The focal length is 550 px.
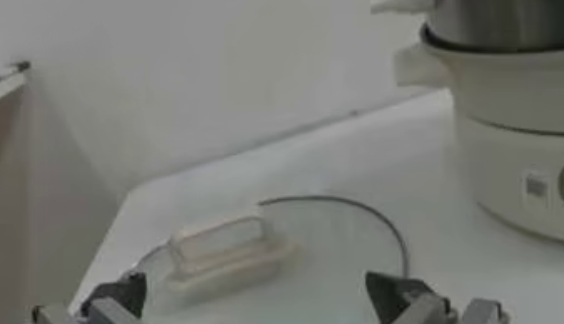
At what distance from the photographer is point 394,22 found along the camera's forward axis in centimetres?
73.2

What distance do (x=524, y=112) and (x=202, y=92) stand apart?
0.47 metres

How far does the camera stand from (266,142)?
785 mm

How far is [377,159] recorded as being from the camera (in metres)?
0.62

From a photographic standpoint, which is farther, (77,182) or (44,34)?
(77,182)

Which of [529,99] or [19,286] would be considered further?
[19,286]

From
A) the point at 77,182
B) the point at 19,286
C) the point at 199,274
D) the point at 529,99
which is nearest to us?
the point at 529,99

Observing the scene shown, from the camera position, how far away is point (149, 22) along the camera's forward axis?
716 millimetres

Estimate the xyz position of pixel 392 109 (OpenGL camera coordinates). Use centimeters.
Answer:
(14.5, 7.0, -75.1)

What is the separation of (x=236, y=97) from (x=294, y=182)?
0.19 m

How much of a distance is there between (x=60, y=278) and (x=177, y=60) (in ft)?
1.32

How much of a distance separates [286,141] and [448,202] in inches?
12.10

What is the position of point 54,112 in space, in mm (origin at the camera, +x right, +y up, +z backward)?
(-324, 70, -753)

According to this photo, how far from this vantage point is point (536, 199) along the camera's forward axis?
38.7 cm

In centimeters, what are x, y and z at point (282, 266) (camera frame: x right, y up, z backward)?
(-0.1, -9.0, -47.9)

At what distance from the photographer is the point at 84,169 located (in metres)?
0.79

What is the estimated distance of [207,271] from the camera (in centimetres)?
45.6

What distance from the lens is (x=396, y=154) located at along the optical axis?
0.62 m

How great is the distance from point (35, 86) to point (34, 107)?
32mm

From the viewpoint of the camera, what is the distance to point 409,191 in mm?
537

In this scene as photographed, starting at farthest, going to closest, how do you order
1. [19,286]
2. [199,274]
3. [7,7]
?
[19,286] → [7,7] → [199,274]

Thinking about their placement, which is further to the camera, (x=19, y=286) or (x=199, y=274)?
(x=19, y=286)

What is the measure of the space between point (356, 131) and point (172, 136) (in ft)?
0.84
